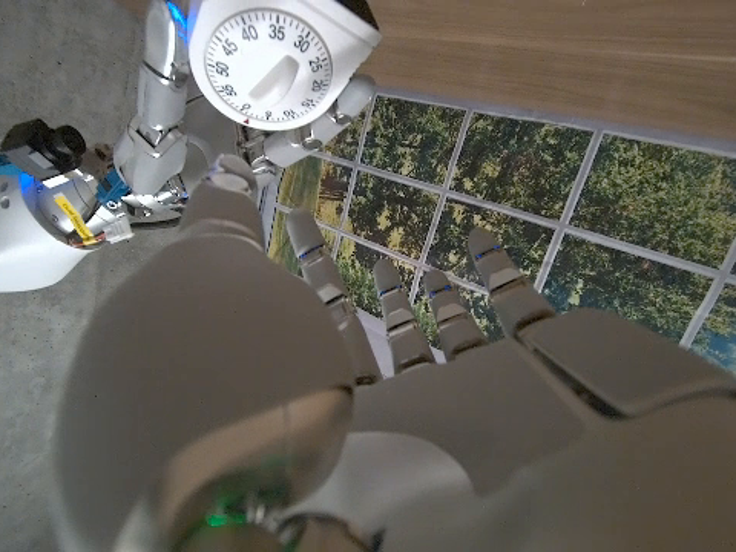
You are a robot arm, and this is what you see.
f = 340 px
Relative to the camera, is the surface at x=624, y=28 nearer than the surface at x=733, y=246?
yes

What's the straight distance from the surface at x=733, y=246 over to the surface at x=620, y=51 (inches)?
11.7 inches

Give the depth of the surface at x=22, y=80 relative to the camera. (Unit: inches)
26.7 inches

